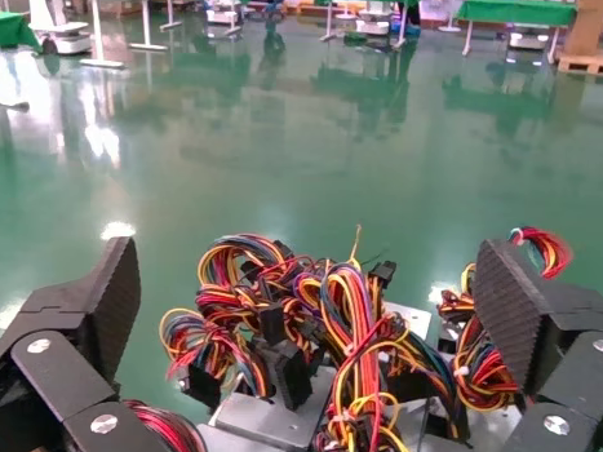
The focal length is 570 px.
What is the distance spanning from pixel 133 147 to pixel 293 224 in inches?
54.22

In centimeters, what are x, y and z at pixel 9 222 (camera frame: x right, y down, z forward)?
(-143.4, -1.6, 267.9)

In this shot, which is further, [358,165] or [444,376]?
[358,165]

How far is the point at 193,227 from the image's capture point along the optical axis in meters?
2.73

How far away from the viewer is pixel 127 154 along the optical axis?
3498 mm

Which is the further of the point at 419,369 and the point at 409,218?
the point at 409,218

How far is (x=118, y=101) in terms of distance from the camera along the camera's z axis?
439.7cm

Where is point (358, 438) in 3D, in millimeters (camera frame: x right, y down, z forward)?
(30, 113, 301)

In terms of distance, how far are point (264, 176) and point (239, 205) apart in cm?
39.2

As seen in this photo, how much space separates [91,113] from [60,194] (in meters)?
1.42

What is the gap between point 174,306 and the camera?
218.5cm

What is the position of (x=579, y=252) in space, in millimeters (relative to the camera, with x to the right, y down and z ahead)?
(1336, 128, 2789)

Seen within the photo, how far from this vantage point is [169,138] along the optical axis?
3.75m

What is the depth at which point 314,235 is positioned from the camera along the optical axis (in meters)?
2.77

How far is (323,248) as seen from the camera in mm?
2665

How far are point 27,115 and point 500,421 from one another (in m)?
4.37

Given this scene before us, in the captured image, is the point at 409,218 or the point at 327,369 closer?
the point at 327,369

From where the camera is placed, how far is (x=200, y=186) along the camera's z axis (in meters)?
3.15

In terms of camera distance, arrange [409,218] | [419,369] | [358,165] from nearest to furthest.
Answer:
[419,369], [409,218], [358,165]

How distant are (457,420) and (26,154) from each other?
11.889ft

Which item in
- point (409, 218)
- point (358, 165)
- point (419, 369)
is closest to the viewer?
point (419, 369)

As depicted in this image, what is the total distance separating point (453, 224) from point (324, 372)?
2.65 m

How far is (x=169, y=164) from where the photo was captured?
3379mm
